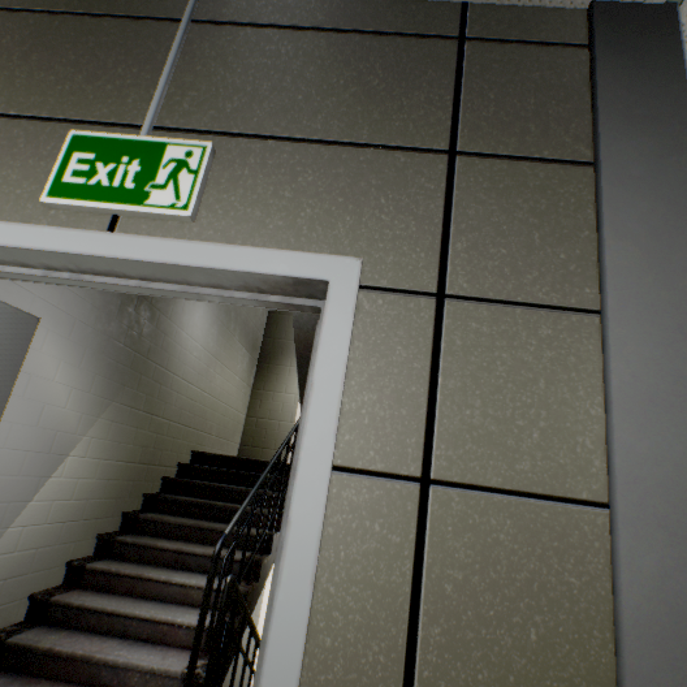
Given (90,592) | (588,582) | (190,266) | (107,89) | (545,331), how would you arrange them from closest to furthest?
(588,582) → (545,331) → (190,266) → (107,89) → (90,592)

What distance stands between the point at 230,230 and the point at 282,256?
0.22 m

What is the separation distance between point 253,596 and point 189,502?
134 cm

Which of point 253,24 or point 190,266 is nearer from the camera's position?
point 190,266

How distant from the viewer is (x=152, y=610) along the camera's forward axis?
9.94 feet

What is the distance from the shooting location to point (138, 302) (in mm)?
3991

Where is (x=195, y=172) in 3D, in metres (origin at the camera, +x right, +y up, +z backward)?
(-0.45, 0.52, -1.32)

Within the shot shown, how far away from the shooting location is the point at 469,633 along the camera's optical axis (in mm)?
883

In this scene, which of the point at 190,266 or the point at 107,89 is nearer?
the point at 190,266

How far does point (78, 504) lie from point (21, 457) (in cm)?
81

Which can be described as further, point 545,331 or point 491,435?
point 545,331

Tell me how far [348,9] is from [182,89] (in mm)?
671

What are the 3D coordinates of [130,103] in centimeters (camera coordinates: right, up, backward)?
(-72, 81, -147)

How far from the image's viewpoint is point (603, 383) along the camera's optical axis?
41.1 inches

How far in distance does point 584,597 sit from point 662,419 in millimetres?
458

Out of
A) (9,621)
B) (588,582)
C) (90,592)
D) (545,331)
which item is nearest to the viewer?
(588,582)

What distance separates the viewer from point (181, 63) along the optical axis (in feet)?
5.00

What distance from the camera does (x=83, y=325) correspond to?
3.33 m

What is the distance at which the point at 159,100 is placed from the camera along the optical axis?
1449 millimetres

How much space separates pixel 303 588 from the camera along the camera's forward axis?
0.90m

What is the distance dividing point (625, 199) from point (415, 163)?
619 millimetres

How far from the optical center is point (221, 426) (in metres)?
6.34

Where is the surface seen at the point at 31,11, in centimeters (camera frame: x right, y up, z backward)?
(-117, 125, -166)
